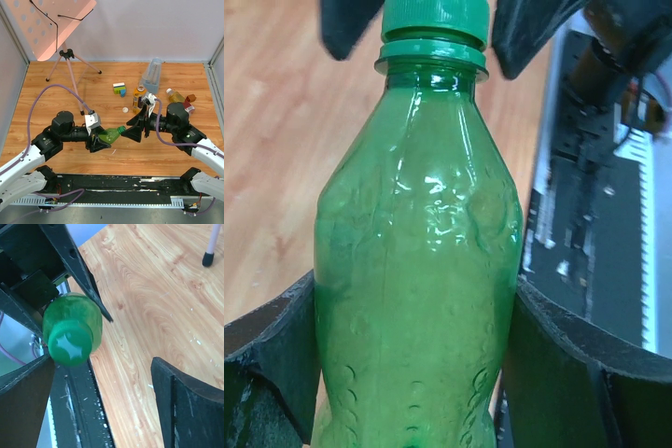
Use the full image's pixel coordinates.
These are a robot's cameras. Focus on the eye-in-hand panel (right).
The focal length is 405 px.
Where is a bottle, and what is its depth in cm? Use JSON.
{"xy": [417, 233], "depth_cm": 9.4}
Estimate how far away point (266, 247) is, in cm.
33.9
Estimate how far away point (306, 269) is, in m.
0.337
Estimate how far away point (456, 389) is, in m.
0.102
